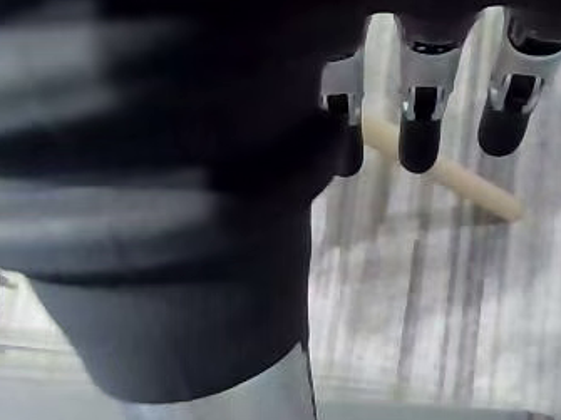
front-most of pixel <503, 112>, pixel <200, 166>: pixel <200, 166>
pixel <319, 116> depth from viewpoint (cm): 6.3
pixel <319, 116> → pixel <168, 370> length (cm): 3.6
